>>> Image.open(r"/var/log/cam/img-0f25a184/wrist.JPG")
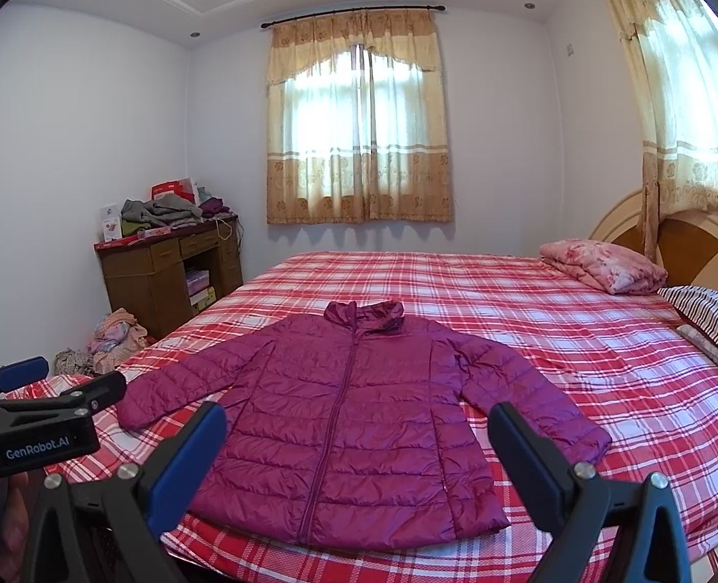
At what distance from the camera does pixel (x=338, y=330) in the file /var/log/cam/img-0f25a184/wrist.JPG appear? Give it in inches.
27.9 inches
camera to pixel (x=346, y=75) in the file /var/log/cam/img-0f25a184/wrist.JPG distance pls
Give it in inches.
81.1 inches
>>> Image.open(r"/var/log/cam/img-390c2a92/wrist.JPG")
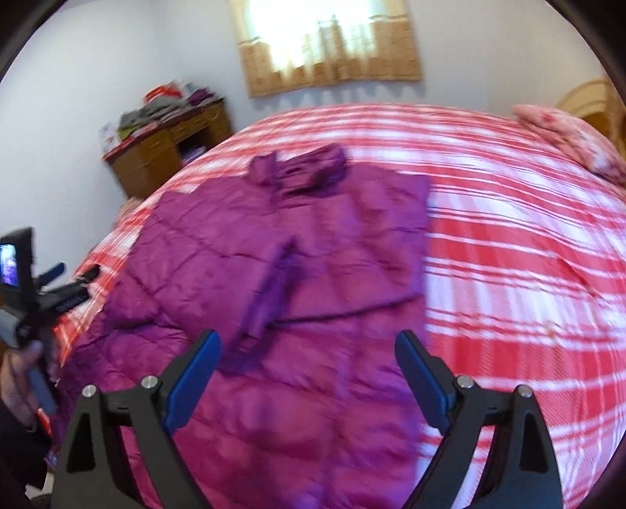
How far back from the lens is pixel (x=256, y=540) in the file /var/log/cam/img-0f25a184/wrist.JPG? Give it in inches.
9.9 inches
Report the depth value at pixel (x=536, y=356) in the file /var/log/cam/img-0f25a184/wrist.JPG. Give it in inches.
22.9 inches
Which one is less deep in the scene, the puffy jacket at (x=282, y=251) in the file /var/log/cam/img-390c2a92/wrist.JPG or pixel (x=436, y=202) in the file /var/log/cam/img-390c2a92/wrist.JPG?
The puffy jacket at (x=282, y=251) in the file /var/log/cam/img-390c2a92/wrist.JPG
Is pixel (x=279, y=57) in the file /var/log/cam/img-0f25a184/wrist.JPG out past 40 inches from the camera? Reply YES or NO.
YES
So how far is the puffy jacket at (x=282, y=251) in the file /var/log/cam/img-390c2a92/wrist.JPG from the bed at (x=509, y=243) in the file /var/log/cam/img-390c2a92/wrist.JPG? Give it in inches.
10.3 inches
